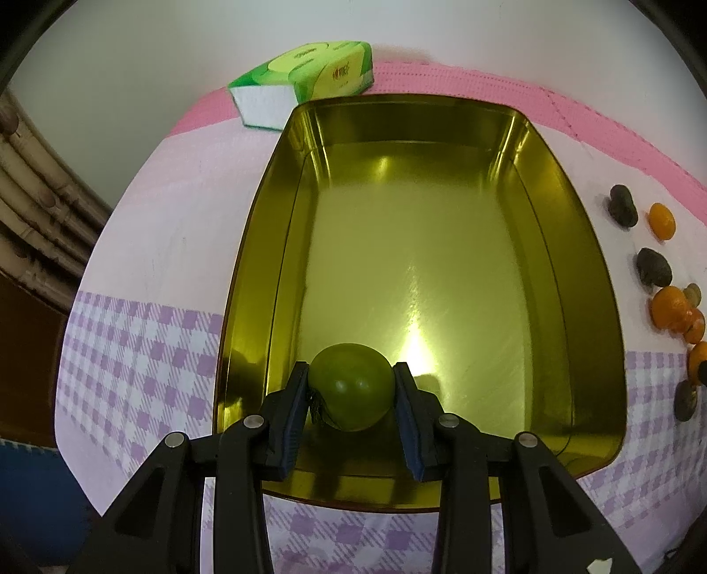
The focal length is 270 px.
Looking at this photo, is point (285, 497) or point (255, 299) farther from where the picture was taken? point (255, 299)
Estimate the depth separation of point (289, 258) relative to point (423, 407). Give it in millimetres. 79 mm
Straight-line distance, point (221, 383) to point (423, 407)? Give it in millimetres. 76 mm
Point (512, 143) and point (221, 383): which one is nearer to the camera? point (221, 383)
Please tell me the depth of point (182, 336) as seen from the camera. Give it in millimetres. 154 mm
